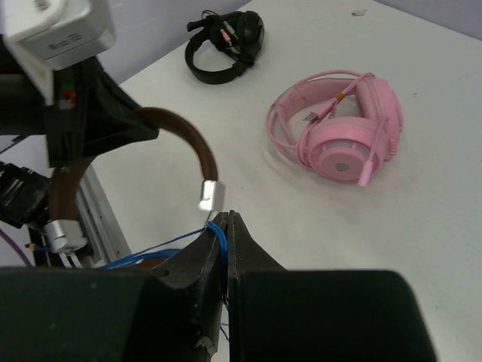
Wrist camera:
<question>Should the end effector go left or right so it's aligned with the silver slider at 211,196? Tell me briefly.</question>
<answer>That's left.</answer>
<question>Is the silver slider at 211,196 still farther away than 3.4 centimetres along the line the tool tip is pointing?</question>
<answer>yes</answer>
